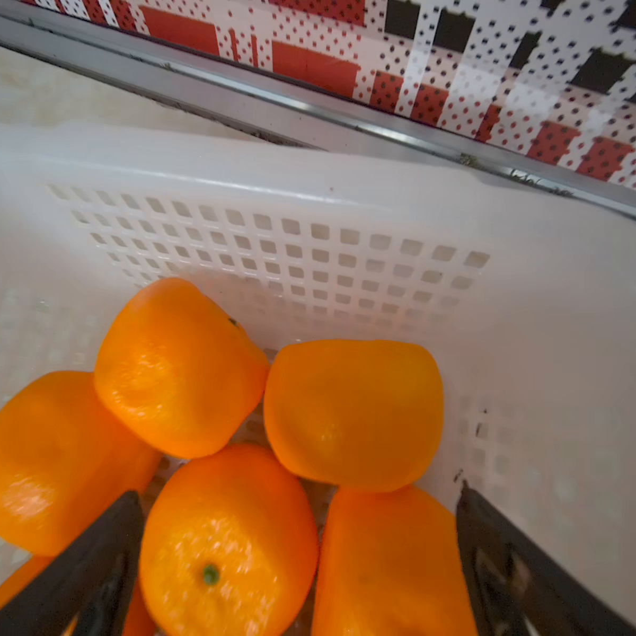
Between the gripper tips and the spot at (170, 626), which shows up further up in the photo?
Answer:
The gripper tips are further up in the photo.
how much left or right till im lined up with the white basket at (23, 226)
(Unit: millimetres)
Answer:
Relative to the jaws, the side-to-side position of the white basket at (23, 226) is 125 millimeters to the left.
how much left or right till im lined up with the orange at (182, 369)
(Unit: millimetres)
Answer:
Relative to the jaws, the side-to-side position of the orange at (182, 369) is 42 millimeters to the left.
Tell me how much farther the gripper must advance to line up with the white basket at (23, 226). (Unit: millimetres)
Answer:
Along where the gripper points, the separation between its tips and the white basket at (23, 226) is 99 millimeters.
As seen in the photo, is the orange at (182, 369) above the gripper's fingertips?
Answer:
Yes.
